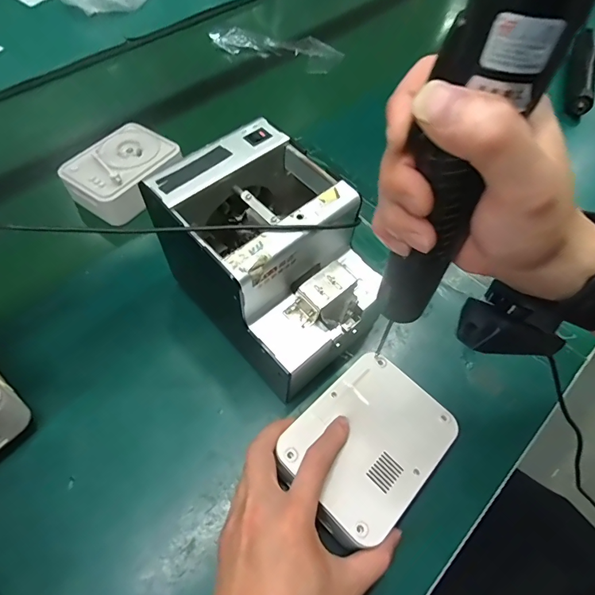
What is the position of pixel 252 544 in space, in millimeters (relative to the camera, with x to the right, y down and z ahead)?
(-28, 152, 245)

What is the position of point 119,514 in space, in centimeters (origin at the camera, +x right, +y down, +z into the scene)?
(-14.5, 17.6, 32.5)

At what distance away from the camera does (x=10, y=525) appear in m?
0.314

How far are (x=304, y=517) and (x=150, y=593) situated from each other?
156mm

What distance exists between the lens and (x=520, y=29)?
0.130 meters

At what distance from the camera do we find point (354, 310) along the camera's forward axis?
337mm

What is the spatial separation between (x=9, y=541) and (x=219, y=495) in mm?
161

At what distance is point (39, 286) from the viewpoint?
0.417 meters

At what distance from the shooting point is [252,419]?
36.8 centimetres

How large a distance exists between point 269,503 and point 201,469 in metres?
0.112

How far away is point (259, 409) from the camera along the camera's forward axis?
0.372 m

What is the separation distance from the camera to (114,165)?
1.578ft

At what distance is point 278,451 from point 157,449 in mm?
122

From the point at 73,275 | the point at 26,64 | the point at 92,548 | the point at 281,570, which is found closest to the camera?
the point at 281,570

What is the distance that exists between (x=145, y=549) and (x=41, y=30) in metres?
0.877

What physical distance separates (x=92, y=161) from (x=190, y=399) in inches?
12.32

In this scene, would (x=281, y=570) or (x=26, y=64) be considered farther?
(x=26, y=64)

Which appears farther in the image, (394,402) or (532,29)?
(394,402)

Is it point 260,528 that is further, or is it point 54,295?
point 54,295

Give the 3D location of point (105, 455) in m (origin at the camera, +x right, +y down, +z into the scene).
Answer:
(-0.167, 0.137, 0.346)

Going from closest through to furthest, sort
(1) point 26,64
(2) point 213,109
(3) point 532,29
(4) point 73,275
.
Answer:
(3) point 532,29 < (4) point 73,275 < (1) point 26,64 < (2) point 213,109

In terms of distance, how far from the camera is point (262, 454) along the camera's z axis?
0.293 metres

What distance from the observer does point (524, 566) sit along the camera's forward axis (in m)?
0.408
